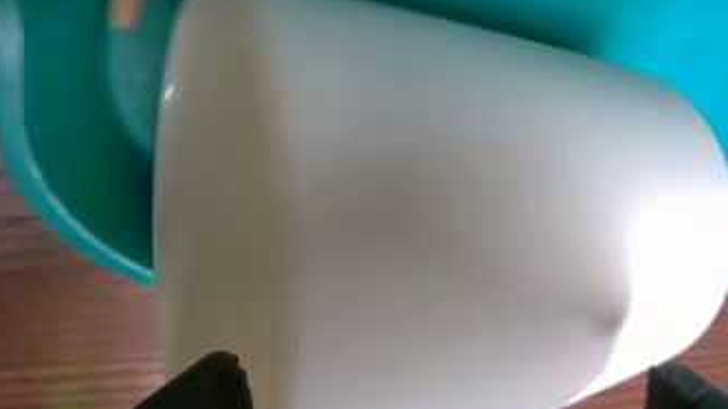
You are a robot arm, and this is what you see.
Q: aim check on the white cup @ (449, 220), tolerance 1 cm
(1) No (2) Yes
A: (1) No
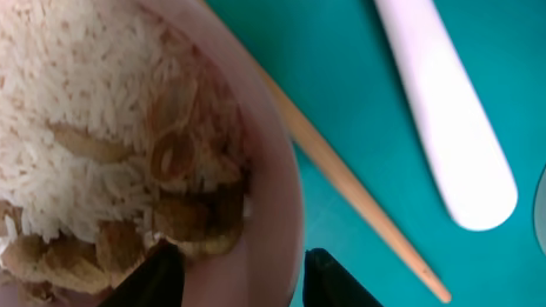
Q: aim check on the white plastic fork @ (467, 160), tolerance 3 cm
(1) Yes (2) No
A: (2) No
